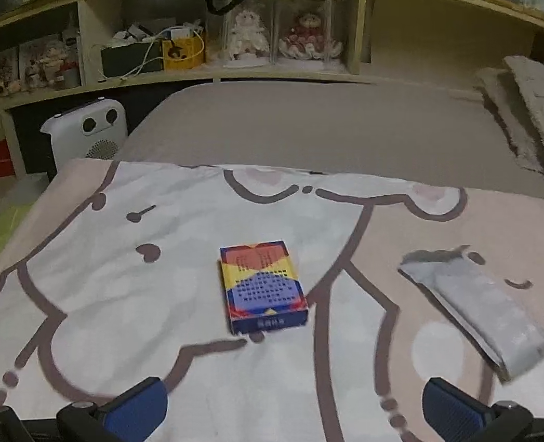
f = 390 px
| pixel (429, 70) distance from pixel (468, 51) (metres) | 0.151 |
| pixel (389, 393) to pixel (266, 4) dist (metres) | 0.969 |
| nearer of pixel (389, 393) and pixel (266, 4) | pixel (389, 393) |
| camera depth of pixel (429, 70) (metres) | 1.093 |
| pixel (468, 51) distance to camera (metres) | 1.042 |
| measured depth of pixel (176, 107) (metres) | 0.752 |
| estimated depth of pixel (342, 358) (metres) | 0.262 |
| estimated 3D distance, pixel (169, 31) to pixel (176, 107) (metres) | 0.345 |
